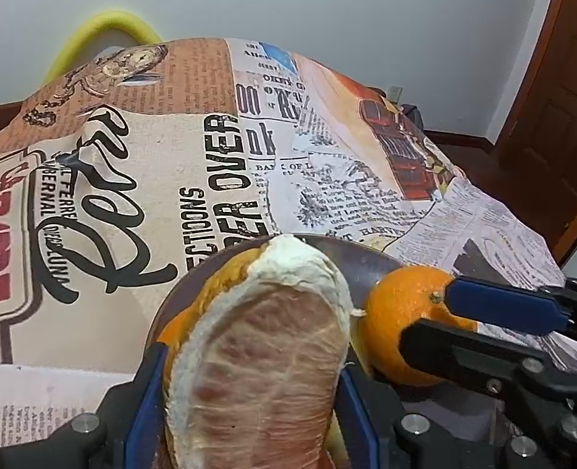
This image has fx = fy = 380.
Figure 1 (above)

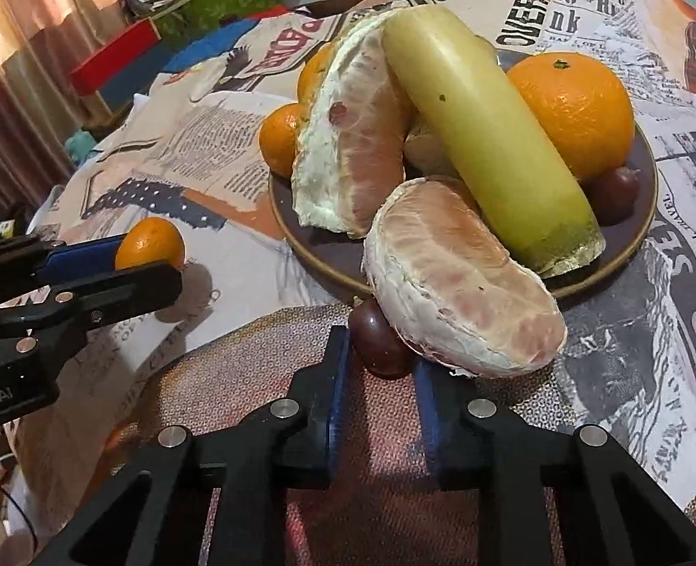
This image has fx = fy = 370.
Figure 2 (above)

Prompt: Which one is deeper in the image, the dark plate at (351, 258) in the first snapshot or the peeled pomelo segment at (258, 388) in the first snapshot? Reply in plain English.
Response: My answer is the dark plate.

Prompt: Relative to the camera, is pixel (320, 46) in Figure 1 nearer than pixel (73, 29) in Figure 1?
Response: No

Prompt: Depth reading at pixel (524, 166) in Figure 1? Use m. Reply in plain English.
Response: The depth is 1.907 m.

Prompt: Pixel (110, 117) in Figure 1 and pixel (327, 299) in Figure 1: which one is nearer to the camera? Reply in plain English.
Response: The closer one is pixel (327, 299) in Figure 1.

